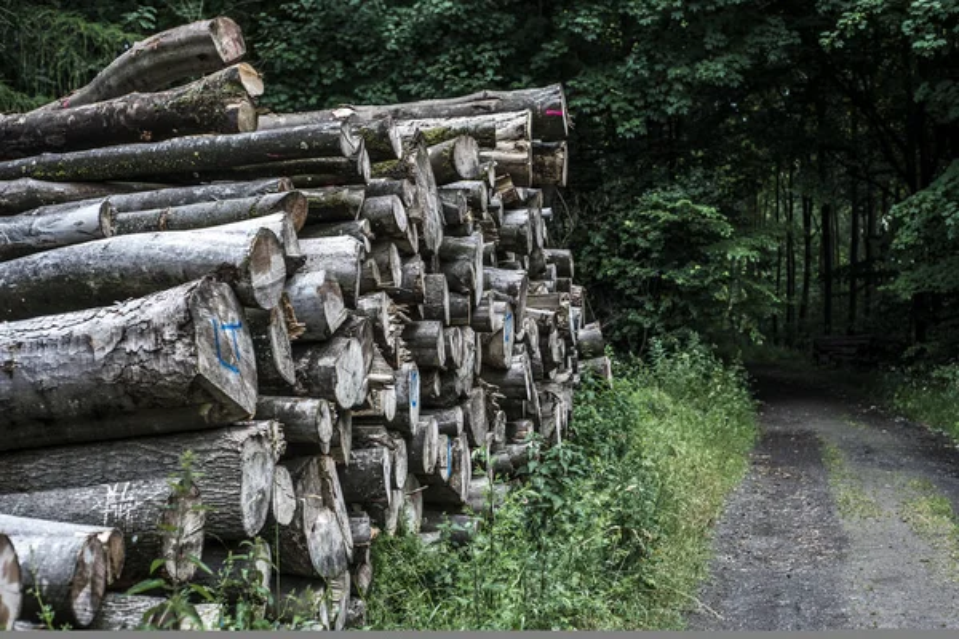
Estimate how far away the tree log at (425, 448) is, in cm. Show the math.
Opposite edges: (425, 415), (422, 475)
True span ≈ 38.6 cm
Span in pixels = √((425 − 422)² + (475 − 415)²) = 60 px
Focal length ≈ 960 px
Distance = focal length × true span / span in pixels = 960 × 38.6 / 60 = 617.6 cm
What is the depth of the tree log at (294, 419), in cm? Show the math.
Opposite edges: (255, 419), (335, 419)
True span ≈ 37.8 cm
Span in pixels = 335 − 255 = 80 px
Distance = focal length × true span / span in pixels = 960 × 37.8 / 80 = 453.6 cm
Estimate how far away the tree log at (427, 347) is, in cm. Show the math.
Opposite edges: (424, 320), (424, 368)
True span ≈ 32.3 cm
Span in pixels = 368 − 320 = 48 px
Distance = focal length × true span / span in pixels = 960 × 32.3 / 48 = 646.0 cm
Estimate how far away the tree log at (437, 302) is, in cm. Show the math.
Opposite edges: (443, 275), (443, 325)
True span ≈ 34.8 cm
Span in pixels = 325 − 275 = 50 px
Distance = focal length × true span / span in pixels = 960 × 34.8 / 50 = 668.2 cm
